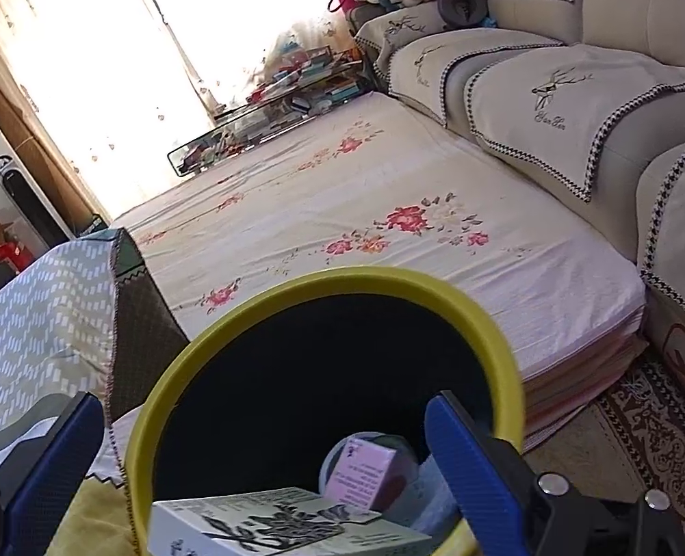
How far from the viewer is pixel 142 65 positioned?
2187 millimetres

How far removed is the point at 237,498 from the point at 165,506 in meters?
0.049

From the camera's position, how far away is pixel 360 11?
190.4 centimetres

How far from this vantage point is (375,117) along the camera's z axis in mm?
1914

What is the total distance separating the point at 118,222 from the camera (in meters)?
2.237

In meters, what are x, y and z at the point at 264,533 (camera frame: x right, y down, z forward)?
(-0.031, 0.116, 0.164)

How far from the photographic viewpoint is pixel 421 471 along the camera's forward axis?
27.2cm

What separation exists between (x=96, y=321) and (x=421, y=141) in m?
1.438

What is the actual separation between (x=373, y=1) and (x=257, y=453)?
7.105 feet

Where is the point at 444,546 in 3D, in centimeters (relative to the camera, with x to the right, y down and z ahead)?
(4.5, 10.4, 13.9)

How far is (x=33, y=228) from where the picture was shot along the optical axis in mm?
1961

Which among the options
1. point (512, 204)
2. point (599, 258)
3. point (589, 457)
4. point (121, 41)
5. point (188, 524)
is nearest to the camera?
point (188, 524)

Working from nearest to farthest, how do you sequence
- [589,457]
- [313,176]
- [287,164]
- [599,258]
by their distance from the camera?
[589,457], [599,258], [313,176], [287,164]

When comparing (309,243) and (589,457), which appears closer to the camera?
(589,457)

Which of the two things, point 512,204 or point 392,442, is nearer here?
point 392,442

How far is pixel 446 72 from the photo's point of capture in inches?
50.67

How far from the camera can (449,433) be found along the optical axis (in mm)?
103

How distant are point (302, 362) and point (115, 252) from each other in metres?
0.274

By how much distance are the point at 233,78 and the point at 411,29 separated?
1.251 meters

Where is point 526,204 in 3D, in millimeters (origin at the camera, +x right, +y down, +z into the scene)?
(491, -189, 1026)

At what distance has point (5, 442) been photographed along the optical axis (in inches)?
7.93

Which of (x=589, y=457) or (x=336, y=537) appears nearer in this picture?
(x=336, y=537)

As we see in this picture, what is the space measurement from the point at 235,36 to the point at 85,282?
2.435m
